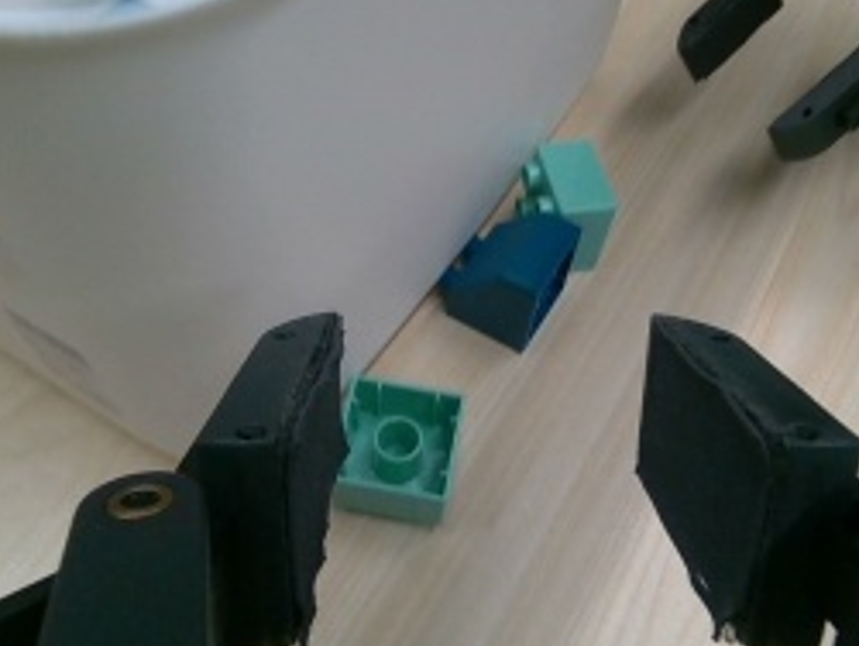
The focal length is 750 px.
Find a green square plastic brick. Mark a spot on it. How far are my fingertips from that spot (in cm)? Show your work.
Where the fingertips would meet: at (496, 390), depth: about 11.4 cm
Green square plastic brick: at (393, 479), depth: about 20.0 cm
Forward = object depth - fingertip depth = 20.0 - 11.4 = 8.6 cm
Right of the fingertips: about -2.0 cm
Down from the fingertips: about 3.0 cm
Total distance = sqrt(forward^2 + right^2 + down^2) = sqrt(8.6^2 + (-2.0)^2 + 3.0^2) = 9.3 cm
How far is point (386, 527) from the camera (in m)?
0.21
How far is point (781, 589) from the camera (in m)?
0.07
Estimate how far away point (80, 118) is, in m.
0.10
